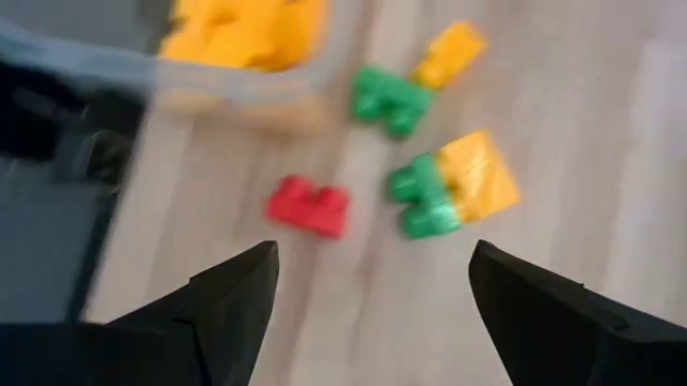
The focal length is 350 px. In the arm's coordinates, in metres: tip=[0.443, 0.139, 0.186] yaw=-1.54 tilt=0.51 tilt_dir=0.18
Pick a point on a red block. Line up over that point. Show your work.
Red block: pixel (309, 206)
Spot straight below the gripper: (376, 249)
Offset right in the picture ≈ -0.050 m
Offset up in the picture ≈ 0.033 m
Picture right, in the arm's axes = (cos(yaw), sin(yaw)) = (cos(-1.54), sin(-1.54)) = (0.031, -1.000)
Picture up, in the arm's axes = (-sin(yaw), cos(yaw)) = (1.000, 0.031)
Move = offset right × picture right + offset up × picture up = -0.050 × (0.031, -1.000) + 0.033 × (1.000, 0.031) = (0.031, 0.051) m
New position = tip + move = (0.443, 0.139) + (0.031, 0.051) = (0.474, 0.190) m
Distance to move = √(0.031² + 0.051²) = 0.060 m
Lined up to begin with (within 0.02 m)? 0.060 ≥ 0.02, so no
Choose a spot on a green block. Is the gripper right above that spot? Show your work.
Green block: pixel (391, 99)
Spot straight below the gripper: (376, 249)
Offset right in the picture ≈ 0.014 m
Offset up in the picture ≈ 0.118 m
Picture right, in the arm's axes = (cos(yaw), sin(yaw)) = (cos(-1.54), sin(-1.54)) = (0.031, -1.000)
Picture up, in the arm's axes = (-sin(yaw), cos(yaw)) = (1.000, 0.031)
Move = offset right × picture right + offset up × picture up = 0.014 × (0.031, -1.000) + 0.118 × (1.000, 0.031) = (0.118, -0.010) m
New position = tip + move = (0.443, 0.139) + (0.118, -0.010) = (0.561, 0.129) m
Distance to move = √(0.118² + (-0.010)²) = 0.118 m
Lined up (within 0.02 m)? 0.118 ≥ 0.02, so no
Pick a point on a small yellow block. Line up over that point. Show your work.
Small yellow block: pixel (451, 53)
Spot straight below the gripper: (376, 249)
Offset right in the picture ≈ 0.062 m
Offset up in the picture ≈ 0.154 m
Picture right, in the arm's axes = (cos(yaw), sin(yaw)) = (cos(-1.54), sin(-1.54)) = (0.031, -1.000)
Picture up, in the arm's axes = (-sin(yaw), cos(yaw)) = (1.000, 0.031)
Move = offset right × picture right + offset up × picture up = 0.062 × (0.031, -1.000) + 0.154 × (1.000, 0.031) = (0.156, -0.057) m
New position = tip + move = (0.443, 0.139) + (0.156, -0.057) = (0.599, 0.082) m
Distance to move = √(0.156² + (-0.057)²) = 0.166 m
Lined up to begin with (within 0.02 m)? 0.166 ≥ 0.02, so no
